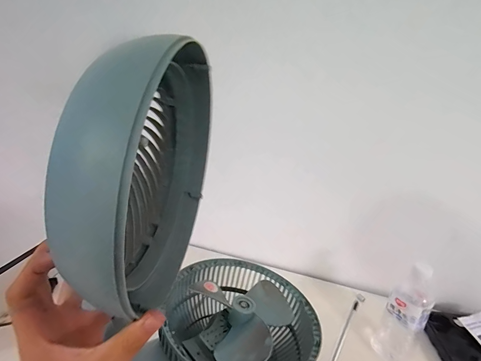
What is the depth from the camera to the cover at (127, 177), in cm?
29.1
